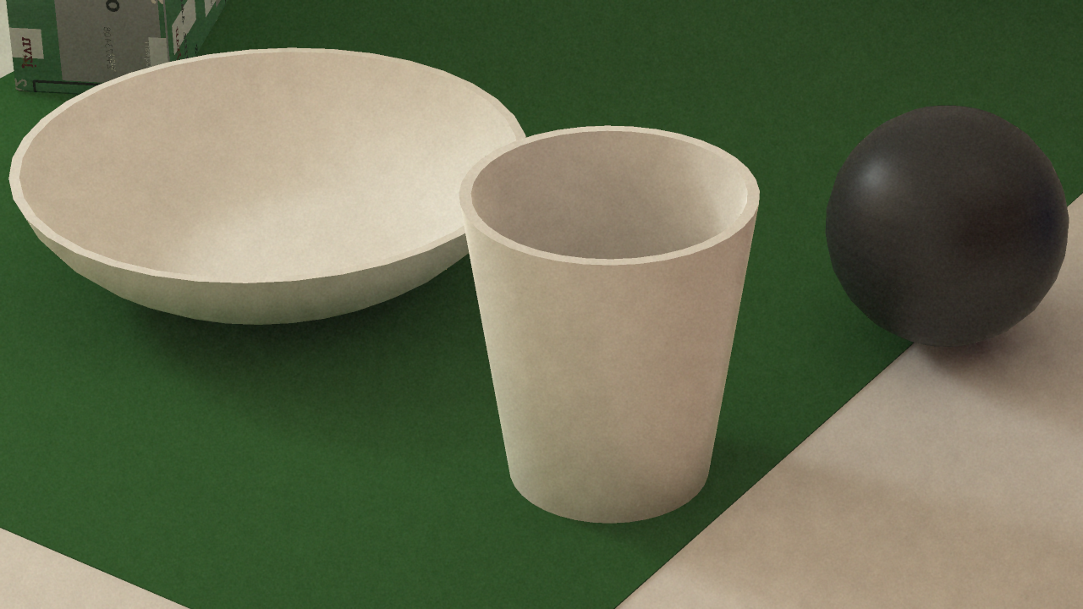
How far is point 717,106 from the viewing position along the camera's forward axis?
95.2 centimetres

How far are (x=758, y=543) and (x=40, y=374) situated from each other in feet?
0.694

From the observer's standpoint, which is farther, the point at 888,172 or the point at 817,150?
the point at 817,150

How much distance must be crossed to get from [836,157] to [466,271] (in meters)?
0.135

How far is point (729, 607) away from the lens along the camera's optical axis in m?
0.711

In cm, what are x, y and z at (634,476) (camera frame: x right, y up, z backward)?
(2.3, -4.3, -73.4)

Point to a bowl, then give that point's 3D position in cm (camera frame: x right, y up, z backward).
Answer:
(261,181), at (-8.6, 3.8, -89.9)

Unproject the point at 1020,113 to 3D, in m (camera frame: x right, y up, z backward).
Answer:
(0.155, 0.062, -0.945)

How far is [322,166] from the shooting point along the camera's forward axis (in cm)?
90.2

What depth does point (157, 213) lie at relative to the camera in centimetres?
88.1

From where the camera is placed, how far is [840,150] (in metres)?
0.924

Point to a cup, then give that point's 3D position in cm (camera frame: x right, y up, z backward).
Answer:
[609,329], at (1.6, -0.6, -70.5)

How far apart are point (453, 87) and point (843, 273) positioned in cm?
15.3

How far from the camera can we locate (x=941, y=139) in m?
0.785

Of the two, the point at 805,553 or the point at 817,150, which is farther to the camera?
the point at 817,150

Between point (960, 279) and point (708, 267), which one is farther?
point (960, 279)

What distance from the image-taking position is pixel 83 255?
79.8 centimetres

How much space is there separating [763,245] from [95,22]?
9.37 inches

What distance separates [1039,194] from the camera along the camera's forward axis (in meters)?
0.785
